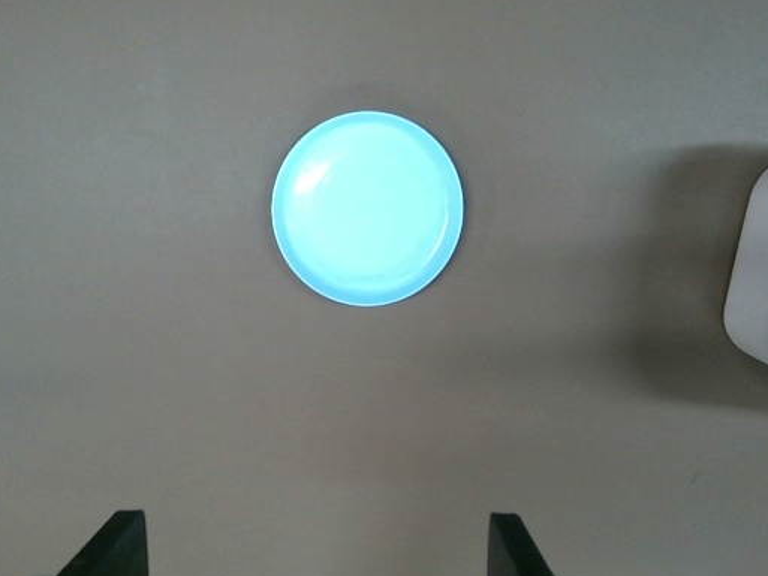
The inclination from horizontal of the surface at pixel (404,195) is 3°.
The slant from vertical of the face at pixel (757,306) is 8°.
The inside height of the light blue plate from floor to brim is 11 millimetres.
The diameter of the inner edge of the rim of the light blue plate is 170 millimetres.
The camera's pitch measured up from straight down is 8°.
